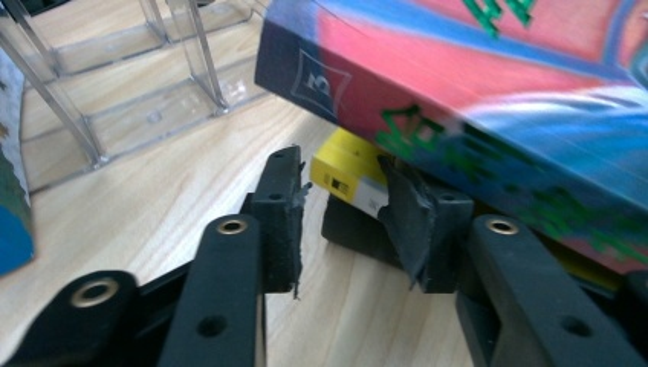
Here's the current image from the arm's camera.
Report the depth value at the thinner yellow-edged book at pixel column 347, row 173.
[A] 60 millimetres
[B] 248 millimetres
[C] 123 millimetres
C
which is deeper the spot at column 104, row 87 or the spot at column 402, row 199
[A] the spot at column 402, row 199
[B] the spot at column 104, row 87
B
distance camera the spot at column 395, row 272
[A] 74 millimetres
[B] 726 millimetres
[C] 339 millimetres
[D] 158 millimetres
D
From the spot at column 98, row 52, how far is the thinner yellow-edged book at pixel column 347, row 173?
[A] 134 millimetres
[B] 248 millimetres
B
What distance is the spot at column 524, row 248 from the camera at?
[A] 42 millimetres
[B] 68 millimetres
B
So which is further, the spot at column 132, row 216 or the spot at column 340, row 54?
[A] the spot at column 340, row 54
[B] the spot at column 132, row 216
B
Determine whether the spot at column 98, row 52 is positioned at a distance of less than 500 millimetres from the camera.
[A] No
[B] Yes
B
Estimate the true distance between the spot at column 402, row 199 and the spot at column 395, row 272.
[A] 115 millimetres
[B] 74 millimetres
B
